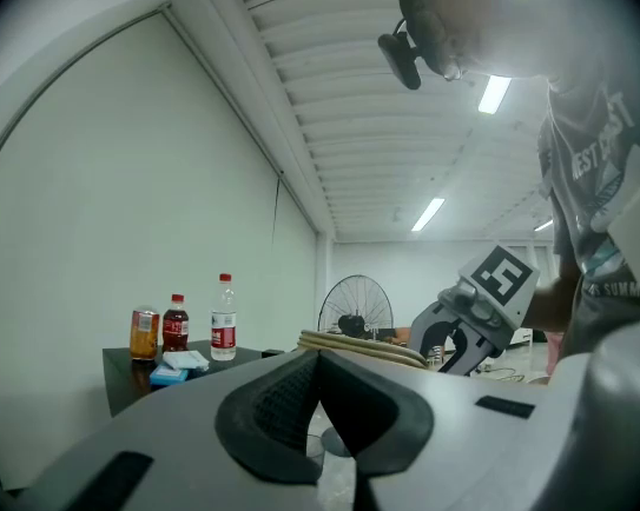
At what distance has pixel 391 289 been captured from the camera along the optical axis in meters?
3.795

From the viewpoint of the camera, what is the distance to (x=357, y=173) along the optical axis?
2349 mm

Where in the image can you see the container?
(356, 344)

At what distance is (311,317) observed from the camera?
112.52 inches

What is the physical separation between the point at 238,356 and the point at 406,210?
3501 mm

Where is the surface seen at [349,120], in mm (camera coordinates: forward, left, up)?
(1563, -297, 1380)

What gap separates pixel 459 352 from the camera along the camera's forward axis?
0.164m

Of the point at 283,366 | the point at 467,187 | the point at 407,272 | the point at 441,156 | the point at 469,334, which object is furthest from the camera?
the point at 407,272

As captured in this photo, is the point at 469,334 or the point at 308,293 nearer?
the point at 469,334

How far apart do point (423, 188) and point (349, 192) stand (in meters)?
1.198

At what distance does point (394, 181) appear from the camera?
2.439 metres

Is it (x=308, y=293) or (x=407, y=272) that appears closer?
(x=308, y=293)

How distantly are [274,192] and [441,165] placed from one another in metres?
2.177

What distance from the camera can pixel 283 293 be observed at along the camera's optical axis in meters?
1.862

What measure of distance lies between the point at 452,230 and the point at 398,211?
1694 mm

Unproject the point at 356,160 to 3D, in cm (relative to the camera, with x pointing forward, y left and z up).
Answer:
(211.7, -46.6, 122.3)

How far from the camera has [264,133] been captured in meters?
1.429

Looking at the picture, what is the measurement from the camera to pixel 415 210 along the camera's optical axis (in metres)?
3.125
